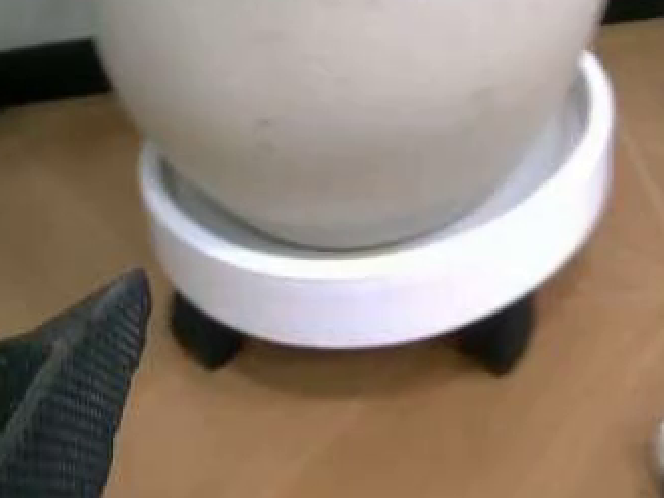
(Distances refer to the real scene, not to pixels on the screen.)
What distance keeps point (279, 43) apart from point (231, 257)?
133 millimetres

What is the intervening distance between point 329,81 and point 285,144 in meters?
0.044

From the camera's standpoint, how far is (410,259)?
42.4 centimetres

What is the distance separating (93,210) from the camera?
29.98 inches

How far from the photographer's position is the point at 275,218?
443 millimetres

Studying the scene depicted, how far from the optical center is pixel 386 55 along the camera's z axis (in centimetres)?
36.2

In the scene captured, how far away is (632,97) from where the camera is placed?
734 millimetres

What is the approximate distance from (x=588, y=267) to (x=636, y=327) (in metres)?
0.068

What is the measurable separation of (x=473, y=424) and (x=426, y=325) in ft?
0.230

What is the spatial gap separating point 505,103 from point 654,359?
0.632 feet

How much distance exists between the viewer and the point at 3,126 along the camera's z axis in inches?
38.90

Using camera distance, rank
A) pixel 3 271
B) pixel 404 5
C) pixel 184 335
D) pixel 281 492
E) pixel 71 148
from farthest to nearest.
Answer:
pixel 71 148 → pixel 3 271 → pixel 184 335 → pixel 281 492 → pixel 404 5

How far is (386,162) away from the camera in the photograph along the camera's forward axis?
0.397 meters

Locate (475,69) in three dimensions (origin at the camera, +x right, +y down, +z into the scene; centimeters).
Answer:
(8.4, -7.8, 37.6)

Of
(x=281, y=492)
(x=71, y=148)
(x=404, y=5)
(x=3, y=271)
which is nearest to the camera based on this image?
(x=404, y=5)

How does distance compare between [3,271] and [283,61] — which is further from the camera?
[3,271]

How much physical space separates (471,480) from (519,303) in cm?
10.6

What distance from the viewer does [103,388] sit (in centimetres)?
10.4

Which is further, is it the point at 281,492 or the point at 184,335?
the point at 184,335

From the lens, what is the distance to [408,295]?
42.3 centimetres

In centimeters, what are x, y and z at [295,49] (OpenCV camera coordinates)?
(-1.9, -8.2, 36.3)

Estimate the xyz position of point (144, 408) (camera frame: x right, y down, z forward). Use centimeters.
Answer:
(-14.8, 9.6, 52.3)
